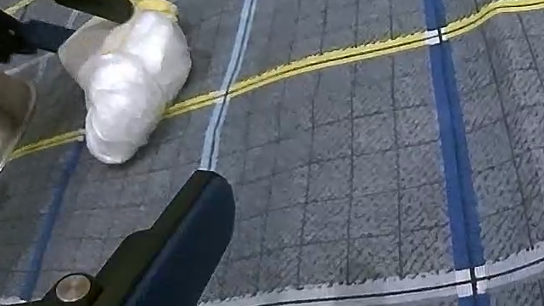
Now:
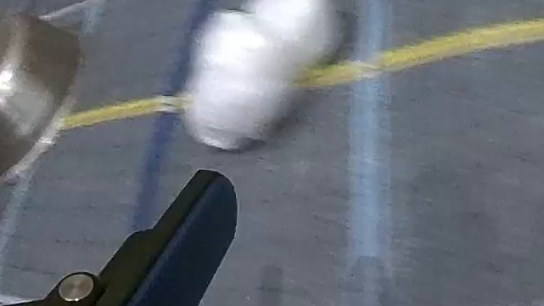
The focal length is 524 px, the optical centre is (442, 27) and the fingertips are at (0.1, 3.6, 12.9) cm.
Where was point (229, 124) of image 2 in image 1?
[112, 144]
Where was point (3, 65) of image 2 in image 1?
out of view
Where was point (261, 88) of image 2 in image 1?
[133, 115]
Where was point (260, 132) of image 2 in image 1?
[134, 149]
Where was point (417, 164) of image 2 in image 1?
[238, 170]
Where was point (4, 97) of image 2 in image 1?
out of view
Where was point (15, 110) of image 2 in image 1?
out of view
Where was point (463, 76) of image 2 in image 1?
[284, 97]
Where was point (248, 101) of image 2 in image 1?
[124, 125]
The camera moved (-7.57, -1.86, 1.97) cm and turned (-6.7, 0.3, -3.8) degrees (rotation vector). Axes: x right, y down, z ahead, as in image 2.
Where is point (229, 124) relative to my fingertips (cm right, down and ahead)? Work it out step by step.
In image 1: (112, 144)
Lens distortion: too large to triangulate
Depth by eye ≈ 18.5 cm
Right of the camera ≈ -8.1 cm
Down from the camera ≈ 3.7 cm
Offset = (right, down, depth) − fingertips = (-8.1, 3.7, 18.5) − (0.1, 3.6, 12.9) = (-8.2, 0.1, 5.6) cm
If I closed now, would that point be between the fingertips? no
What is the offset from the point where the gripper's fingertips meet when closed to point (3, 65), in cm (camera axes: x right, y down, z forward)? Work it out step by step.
In image 1: out of view, so can't triangulate
Depth by eye ≈ 22.1 cm
Right of the camera ≈ -25.1 cm
Down from the camera ≈ 2.2 cm
Offset = (right, down, depth) − fingertips = (-25.1, 2.2, 22.1) − (0.1, 3.6, 12.9) = (-25.2, -1.4, 9.2) cm
If I closed now, would that point be between the fingertips? no
